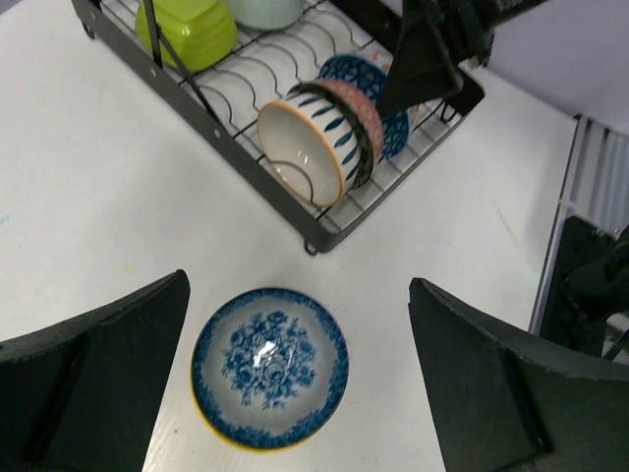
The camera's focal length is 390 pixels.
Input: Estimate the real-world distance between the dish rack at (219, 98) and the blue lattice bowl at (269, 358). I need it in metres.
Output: 0.29 metres
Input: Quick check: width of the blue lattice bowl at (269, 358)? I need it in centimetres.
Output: 12 centimetres
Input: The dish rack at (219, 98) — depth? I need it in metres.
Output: 0.44 metres
